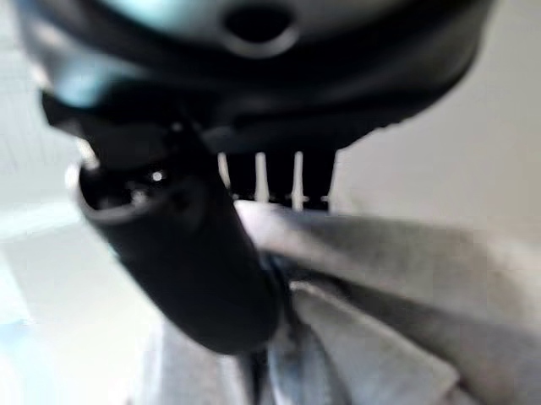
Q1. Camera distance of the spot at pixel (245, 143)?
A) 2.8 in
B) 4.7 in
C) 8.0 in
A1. A)

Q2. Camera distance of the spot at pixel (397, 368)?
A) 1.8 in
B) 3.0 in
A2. B)

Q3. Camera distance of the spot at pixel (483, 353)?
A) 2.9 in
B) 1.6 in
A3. A)

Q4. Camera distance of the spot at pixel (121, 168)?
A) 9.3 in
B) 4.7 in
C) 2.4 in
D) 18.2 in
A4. C)

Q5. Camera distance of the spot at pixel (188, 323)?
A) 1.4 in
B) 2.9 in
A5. B)

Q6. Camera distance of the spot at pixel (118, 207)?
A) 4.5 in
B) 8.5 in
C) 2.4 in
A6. C)

